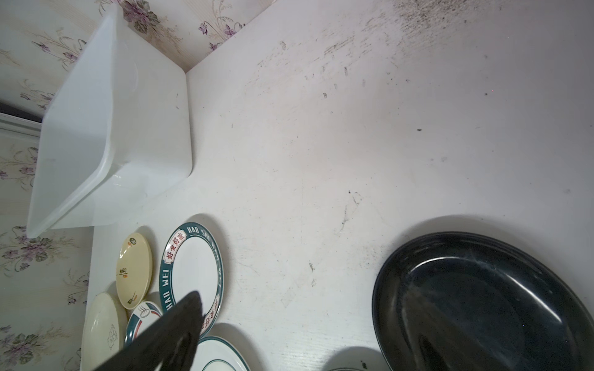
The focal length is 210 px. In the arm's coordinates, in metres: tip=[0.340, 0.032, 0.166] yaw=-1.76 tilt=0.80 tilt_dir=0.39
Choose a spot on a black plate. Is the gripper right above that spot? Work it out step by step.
Black plate: at (471, 307)
Going straight down, the gripper lands at: (371, 256)
Error right in the picture ≈ 0.085 m
Error up in the picture ≈ -0.035 m
Picture right, in the arm's axes = (cos(yaw), sin(yaw)) = (cos(-1.76), sin(-1.76)) = (-0.188, -0.982)
Picture up, in the arm's axes = (-sin(yaw), cos(yaw)) = (0.982, -0.188)
Move = error right × picture right + error up × picture up = 0.085 × (-0.188, -0.982) + (-0.035) × (0.982, -0.188) = (-0.050, -0.077) m
New position = tip + move = (0.340, 0.032) + (-0.050, -0.077) = (0.290, -0.045) m
Distance to move = √((-0.050)² + (-0.077)²) = 0.092 m
Lined up (within 0.02 m)? 0.092 ≥ 0.02, so no
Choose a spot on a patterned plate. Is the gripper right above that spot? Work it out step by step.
Patterned plate: at (190, 271)
Going straight down, the gripper lands at: (371, 256)
Error right in the picture ≈ -0.319 m
Error up in the picture ≈ -0.047 m
Picture right, in the arm's axes = (cos(yaw), sin(yaw)) = (cos(-1.76), sin(-1.76)) = (-0.188, -0.982)
Picture up, in the arm's axes = (-sin(yaw), cos(yaw)) = (0.982, -0.188)
Move = error right × picture right + error up × picture up = -0.319 × (-0.188, -0.982) + (-0.047) × (0.982, -0.188) = (0.014, 0.322) m
New position = tip + move = (0.340, 0.032) + (0.014, 0.322) = (0.354, 0.354) m
Distance to move = √(0.014² + 0.322²) = 0.322 m
Lined up (within 0.02 m)? 0.322 ≥ 0.02, so no
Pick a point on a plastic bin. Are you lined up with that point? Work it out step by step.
Plastic bin: at (116, 147)
Going straight down, the gripper lands at: (371, 256)
Error right in the picture ≈ -0.310 m
Error up in the picture ≈ 0.130 m
Picture right, in the arm's axes = (cos(yaw), sin(yaw)) = (cos(-1.76), sin(-1.76)) = (-0.188, -0.982)
Picture up, in the arm's axes = (-sin(yaw), cos(yaw)) = (0.982, -0.188)
Move = error right × picture right + error up × picture up = -0.310 × (-0.188, -0.982) + 0.130 × (0.982, -0.188) = (0.186, 0.280) m
New position = tip + move = (0.340, 0.032) + (0.186, 0.280) = (0.526, 0.312) m
Distance to move = √(0.186² + 0.280²) = 0.336 m
Lined up (within 0.02 m)? 0.336 ≥ 0.02, so no
